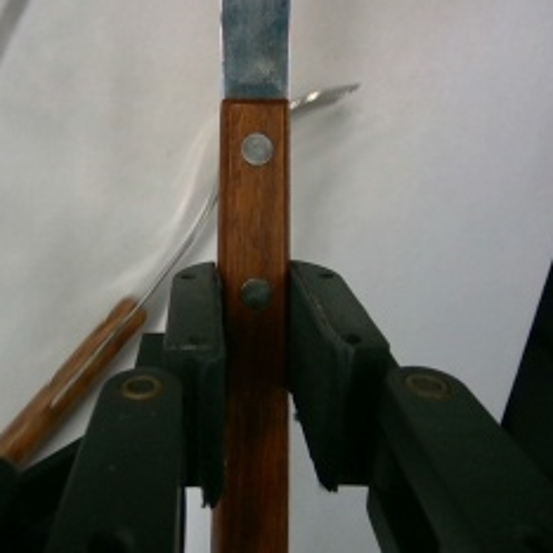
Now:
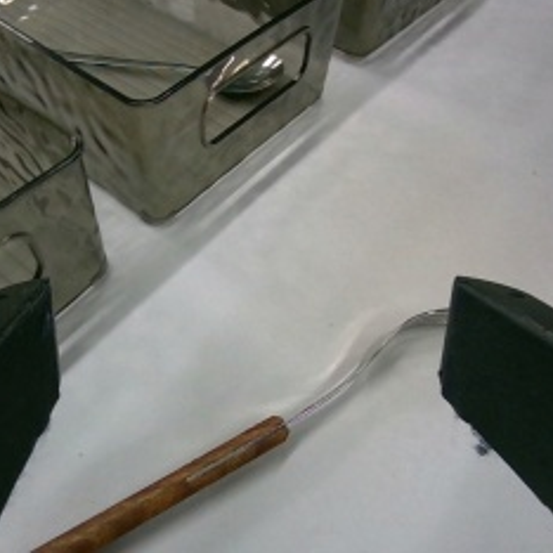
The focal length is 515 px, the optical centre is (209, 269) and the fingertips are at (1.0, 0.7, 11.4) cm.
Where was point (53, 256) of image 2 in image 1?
out of view
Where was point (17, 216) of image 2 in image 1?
out of view
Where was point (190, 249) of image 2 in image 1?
out of view
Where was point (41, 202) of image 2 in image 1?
out of view
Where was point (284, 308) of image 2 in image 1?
[108, 150]
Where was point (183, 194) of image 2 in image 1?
out of view
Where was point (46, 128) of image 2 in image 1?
out of view
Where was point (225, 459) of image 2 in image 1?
[84, 368]
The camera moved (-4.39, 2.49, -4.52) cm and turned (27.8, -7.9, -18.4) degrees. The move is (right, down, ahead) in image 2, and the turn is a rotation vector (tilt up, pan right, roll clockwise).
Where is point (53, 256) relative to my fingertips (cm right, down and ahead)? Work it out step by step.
Same point in image 1: out of view, so can't triangulate
Depth ≈ 20.5 cm
Right of the camera = (x - centre x) * depth / focal length = (53 - 209) * 20.5 / 515 = -6.2 cm
Down from the camera = (y - centre y) * depth / focal length = (256 - 269) * 20.5 / 515 = -0.5 cm
From the fingertips = (right, down, depth) - fingertips = (-6.2, -0.5, 20.5) - (1.0, 0.7, 11.4) = (-7.2, -1.2, 9.1) cm
Between the fingers? no
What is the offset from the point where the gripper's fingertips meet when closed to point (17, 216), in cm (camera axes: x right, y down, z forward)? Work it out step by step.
Same point in image 1: out of view, so can't triangulate
Depth ≈ 17.7 cm
Right of the camera = (x - centre x) * depth / focal length = (17 - 209) * 17.7 / 515 = -6.6 cm
Down from the camera = (y - centre y) * depth / focal length = (216 - 269) * 17.7 / 515 = -1.8 cm
From the fingertips = (right, down, depth) - fingertips = (-6.6, -1.8, 17.7) - (1.0, 0.7, 11.4) = (-7.6, -2.5, 6.3) cm
Between the fingers? no
